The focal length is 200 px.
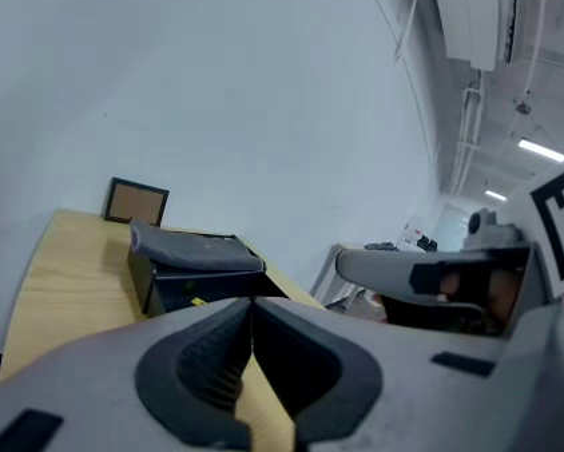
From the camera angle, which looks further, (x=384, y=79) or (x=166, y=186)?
(x=384, y=79)

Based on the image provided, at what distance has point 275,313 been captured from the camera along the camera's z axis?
3.72 inches

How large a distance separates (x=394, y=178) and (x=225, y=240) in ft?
5.785

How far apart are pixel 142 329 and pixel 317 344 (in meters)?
0.067

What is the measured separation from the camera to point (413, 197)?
8.556 feet

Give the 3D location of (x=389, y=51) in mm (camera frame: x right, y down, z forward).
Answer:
(737, -1059, 950)

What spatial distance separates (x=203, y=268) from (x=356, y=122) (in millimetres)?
1025

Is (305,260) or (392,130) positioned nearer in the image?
(305,260)

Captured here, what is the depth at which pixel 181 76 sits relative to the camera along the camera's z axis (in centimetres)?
37.4

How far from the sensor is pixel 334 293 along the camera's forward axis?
1869mm

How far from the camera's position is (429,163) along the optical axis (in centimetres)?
274.4

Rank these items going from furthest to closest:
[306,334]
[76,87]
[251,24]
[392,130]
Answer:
1. [392,130]
2. [251,24]
3. [76,87]
4. [306,334]

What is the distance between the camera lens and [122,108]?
0.321m

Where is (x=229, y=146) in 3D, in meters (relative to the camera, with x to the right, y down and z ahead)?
(-0.155, -0.238, 0.556)

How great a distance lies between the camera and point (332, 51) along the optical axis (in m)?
0.656

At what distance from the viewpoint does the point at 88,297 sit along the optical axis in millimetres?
212

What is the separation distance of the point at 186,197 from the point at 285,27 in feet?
2.145

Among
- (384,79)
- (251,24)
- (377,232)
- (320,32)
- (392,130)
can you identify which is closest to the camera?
(251,24)

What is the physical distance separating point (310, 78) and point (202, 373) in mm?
853

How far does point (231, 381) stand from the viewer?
0.309 feet

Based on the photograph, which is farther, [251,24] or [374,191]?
[374,191]

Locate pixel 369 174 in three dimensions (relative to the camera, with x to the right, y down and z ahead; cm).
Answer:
(59.2, -32.9, 129.6)

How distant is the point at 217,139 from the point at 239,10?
0.401m
